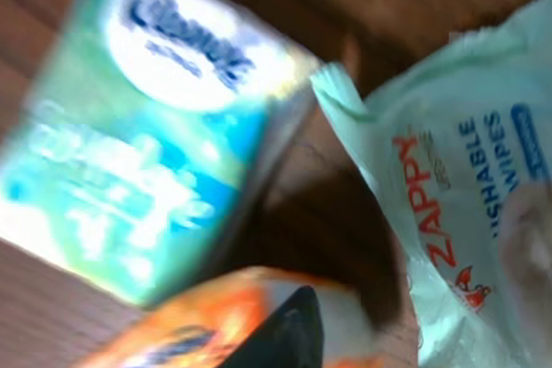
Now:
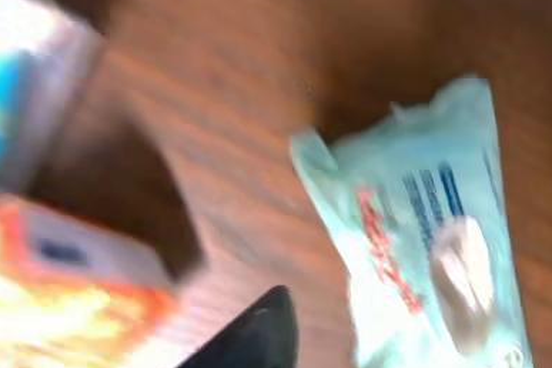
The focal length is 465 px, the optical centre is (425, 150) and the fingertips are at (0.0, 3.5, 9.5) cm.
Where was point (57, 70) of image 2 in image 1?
[292, 119]
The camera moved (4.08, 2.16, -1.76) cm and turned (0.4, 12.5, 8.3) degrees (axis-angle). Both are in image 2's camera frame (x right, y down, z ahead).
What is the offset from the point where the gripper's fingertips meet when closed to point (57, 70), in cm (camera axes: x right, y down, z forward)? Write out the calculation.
In image 1: (292, 119)
Lens distortion: small
Corrected for the turn = (292, 119) rotated by (-0.4, -12.5, -8.3) degrees = (170, 149)
Disparity in x = 170 - 57 = 113 px
Pixels from centre = 170 - 425 = -255 px
Depth = (focal length * move right - pixels from centre * move ahead) / disparity = (465 * 4.08 - (-255) * (-1.76)) / 113 = (1897.2 - 448.8) / 113 = 1448.4 / 113 = 12.8 cm
Right of the camera ~ -10.3 cm
Down from the camera ~ -2.2 cm
From the fingertips = (right, down, depth) - fingertips = (-10.3, -2.2, 12.8) - (0.0, 3.5, 9.5) = (-10.3, -5.7, 3.3) cm
Is that point where the fingertips would close? no
